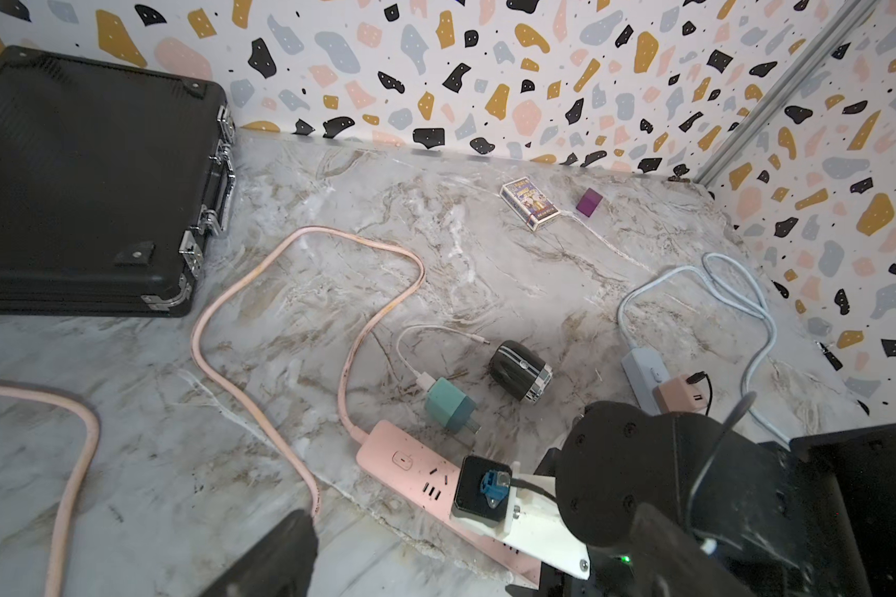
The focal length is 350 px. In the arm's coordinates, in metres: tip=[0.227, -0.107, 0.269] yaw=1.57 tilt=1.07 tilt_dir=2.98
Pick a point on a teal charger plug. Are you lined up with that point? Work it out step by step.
Teal charger plug: at (447, 409)
Going straight down, the gripper lands at: (387, 556)
Gap right in the image ≈ 0.039 m
Gap up in the image ≈ 0.111 m
Image right, in the arm's axes = (cos(yaw), sin(yaw)) = (cos(1.57), sin(1.57)) = (0.001, 1.000)
Image up, in the arm's axes = (-sin(yaw), cos(yaw)) = (-1.000, 0.001)
Move = gap right × image right + gap up × image up = 0.039 × (0.001, 1.000) + 0.111 × (-1.000, 0.001) = (-0.111, 0.039) m
Goal = tip + move = (0.227, -0.107) + (-0.111, 0.039) = (0.116, -0.068) m
Distance to move = √((-0.111)² + 0.039²) = 0.118 m
Lined up (within 0.02 m)? 0.118 ≥ 0.02, so no
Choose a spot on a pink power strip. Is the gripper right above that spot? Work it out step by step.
Pink power strip: at (406, 461)
Going straight down, the gripper lands at: (387, 556)
Gap right in the image ≈ 0.005 m
Gap up in the image ≈ 0.067 m
Image right, in the arm's axes = (cos(yaw), sin(yaw)) = (cos(1.57), sin(1.57)) = (0.001, 1.000)
Image up, in the arm's axes = (-sin(yaw), cos(yaw)) = (-1.000, 0.001)
Move = gap right × image right + gap up × image up = 0.005 × (0.001, 1.000) + 0.067 × (-1.000, 0.001) = (-0.067, 0.005) m
Goal = tip + move = (0.227, -0.107) + (-0.067, 0.005) = (0.160, -0.102) m
Distance to move = √((-0.067)² + 0.005²) = 0.067 m
Lined up (within 0.02 m)? 0.067 ≥ 0.02, so no
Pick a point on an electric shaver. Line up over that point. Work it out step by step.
Electric shaver: at (520, 371)
Going straight down, the gripper lands at: (387, 556)
Gap right in the image ≈ 0.120 m
Gap up in the image ≈ 0.161 m
Image right, in the arm's axes = (cos(yaw), sin(yaw)) = (cos(1.57), sin(1.57)) = (0.001, 1.000)
Image up, in the arm's axes = (-sin(yaw), cos(yaw)) = (-1.000, 0.001)
Move = gap right × image right + gap up × image up = 0.120 × (0.001, 1.000) + 0.161 × (-1.000, 0.001) = (-0.161, 0.120) m
Goal = tip + move = (0.227, -0.107) + (-0.161, 0.120) = (0.066, 0.013) m
Distance to move = √((-0.161)² + 0.120²) = 0.201 m
Already lined up (within 0.02 m)? 0.201 ≥ 0.02, so no
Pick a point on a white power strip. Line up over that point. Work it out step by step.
White power strip: at (643, 368)
Going straight down, the gripper lands at: (387, 556)
Gap right in the image ≈ 0.293 m
Gap up in the image ≈ 0.191 m
Image right, in the arm's axes = (cos(yaw), sin(yaw)) = (cos(1.57), sin(1.57)) = (0.001, 1.000)
Image up, in the arm's axes = (-sin(yaw), cos(yaw)) = (-1.000, 0.001)
Move = gap right × image right + gap up × image up = 0.293 × (0.001, 1.000) + 0.191 × (-1.000, 0.001) = (-0.191, 0.293) m
Goal = tip + move = (0.227, -0.107) + (-0.191, 0.293) = (0.036, 0.186) m
Distance to move = √((-0.191)² + 0.293²) = 0.350 m
Already lined up (within 0.02 m)? 0.350 ≥ 0.02, so no
